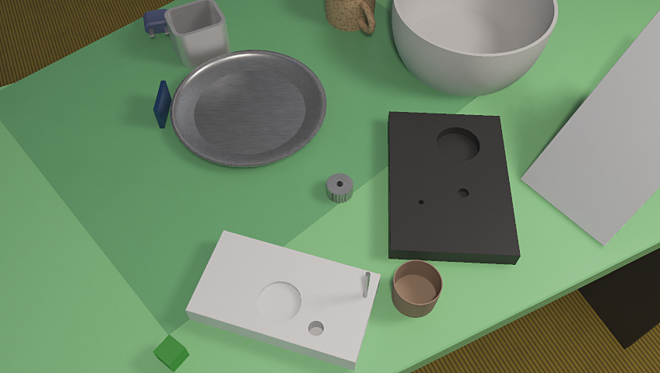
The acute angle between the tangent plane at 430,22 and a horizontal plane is 0 degrees.
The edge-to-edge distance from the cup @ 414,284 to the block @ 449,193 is 0.7 in.
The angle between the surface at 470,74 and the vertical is 5 degrees.
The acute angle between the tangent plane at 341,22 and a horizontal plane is 88 degrees.
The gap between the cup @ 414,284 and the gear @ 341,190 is 4.5 in.
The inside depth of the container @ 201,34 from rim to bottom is 2.1 in.
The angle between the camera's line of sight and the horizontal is 56 degrees.
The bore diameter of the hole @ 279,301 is 1.8 in.
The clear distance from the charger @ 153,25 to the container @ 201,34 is 0.4 in.
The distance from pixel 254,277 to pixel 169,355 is 4.4 in.
